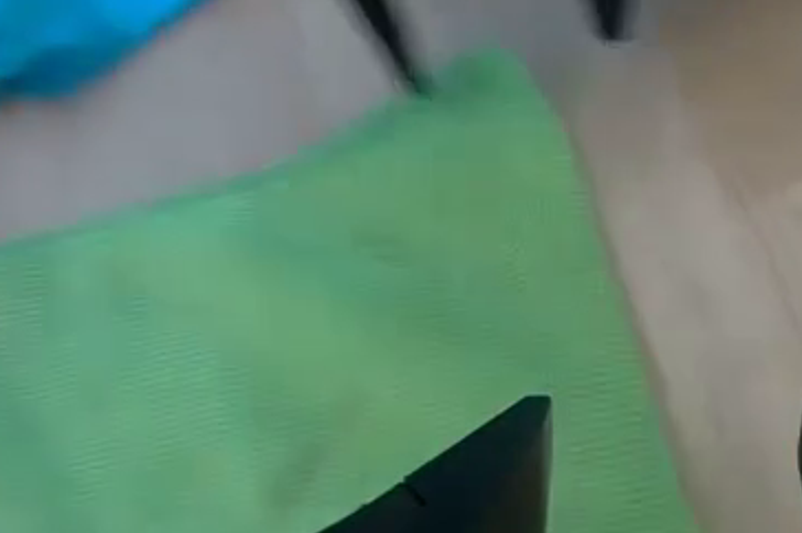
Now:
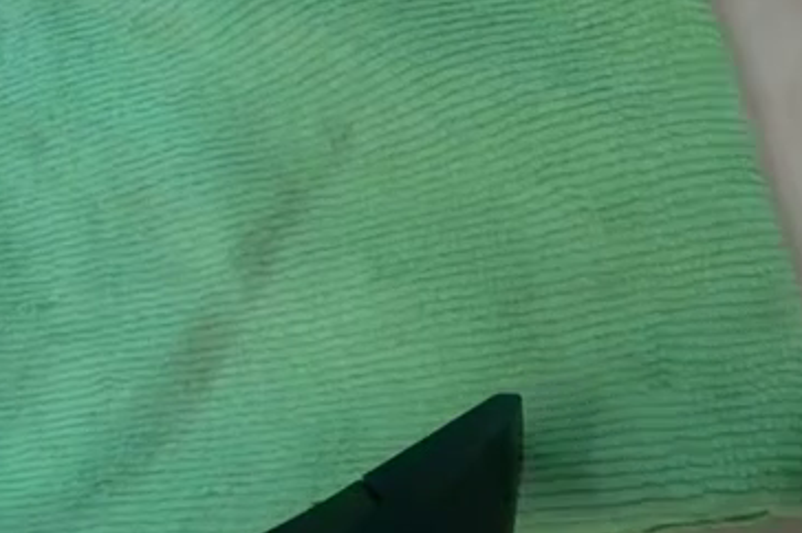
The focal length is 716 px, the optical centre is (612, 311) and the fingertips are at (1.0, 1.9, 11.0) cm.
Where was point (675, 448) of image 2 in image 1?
out of view
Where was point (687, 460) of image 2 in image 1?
out of view
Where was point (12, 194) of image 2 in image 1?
[77, 439]
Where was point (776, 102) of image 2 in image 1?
[671, 382]
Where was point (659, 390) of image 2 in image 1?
out of view
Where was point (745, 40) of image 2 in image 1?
[648, 337]
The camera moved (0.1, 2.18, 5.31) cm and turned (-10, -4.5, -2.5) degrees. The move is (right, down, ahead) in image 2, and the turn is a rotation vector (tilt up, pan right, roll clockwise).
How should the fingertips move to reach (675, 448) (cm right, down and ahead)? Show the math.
Same point in image 1: out of view, so can't triangulate
Depth ~ 11.5 cm
Right of the camera = (x - centre x) * depth / focal length = (675 - 612) * 11.5 / 716 = 1.0 cm
Down from the camera = (y - centre y) * depth / focal length = (448 - 311) * 11.5 / 716 = 2.2 cm
From the fingertips = (right, down, depth) - fingertips = (1.0, 2.2, 11.5) - (1.0, 1.9, 11.0) = (0.0, 0.3, 0.5) cm
Between the fingers? yes
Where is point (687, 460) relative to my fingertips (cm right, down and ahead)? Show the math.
Same point in image 1: out of view, so can't triangulate
Depth ~ 11.4 cm
Right of the camera = (x - centre x) * depth / focal length = (687 - 612) * 11.4 / 716 = 1.2 cm
Down from the camera = (y - centre y) * depth / focal length = (460 - 311) * 11.4 / 716 = 2.4 cm
From the fingertips = (right, down, depth) - fingertips = (1.2, 2.4, 11.4) - (1.0, 1.9, 11.0) = (0.2, 0.5, 0.4) cm
Between the fingers? yes
